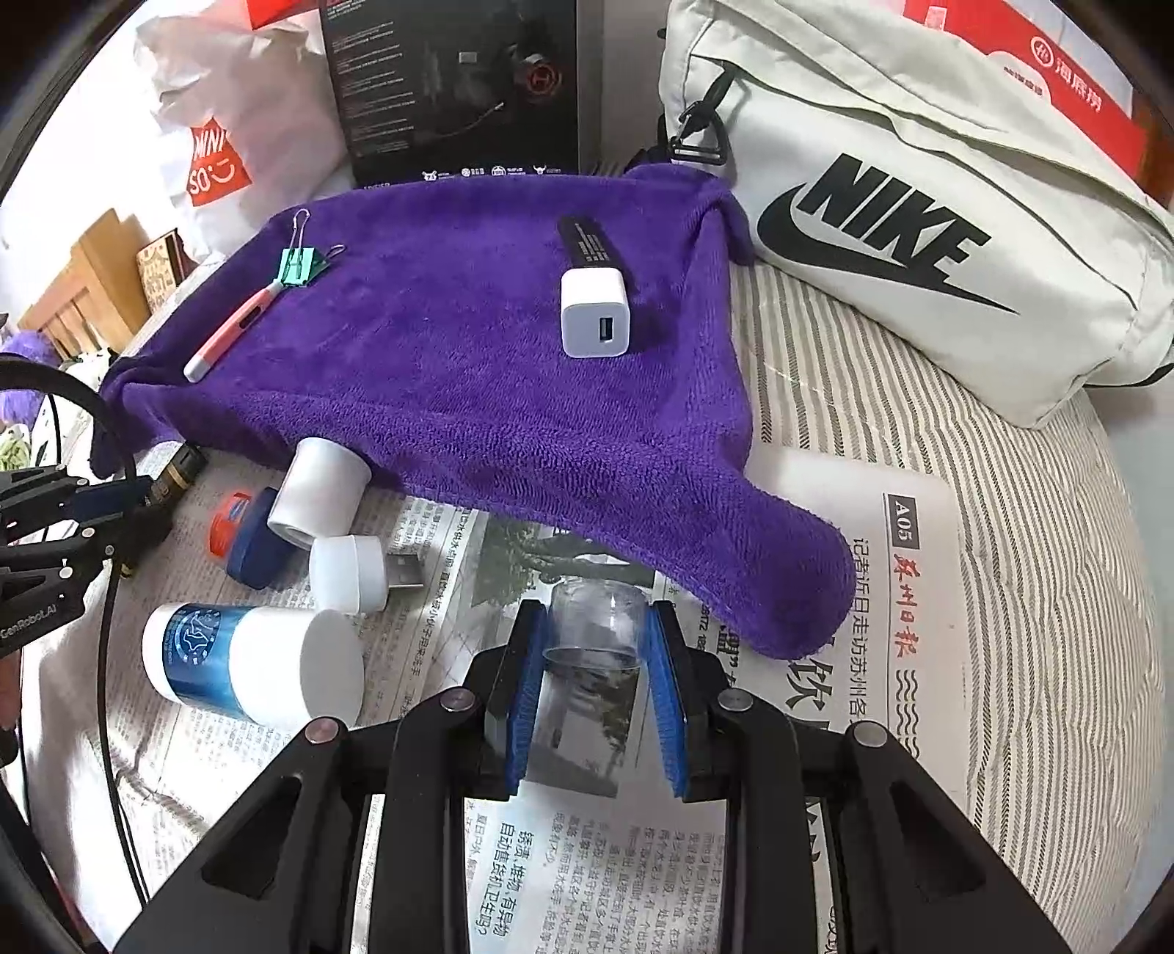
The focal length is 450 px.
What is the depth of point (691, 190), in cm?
20.6
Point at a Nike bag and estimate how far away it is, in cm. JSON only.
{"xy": [899, 173], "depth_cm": 12.9}
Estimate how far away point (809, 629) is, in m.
0.11
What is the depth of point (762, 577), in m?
0.11
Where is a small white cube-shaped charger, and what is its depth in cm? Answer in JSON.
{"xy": [596, 319], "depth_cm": 16.1}
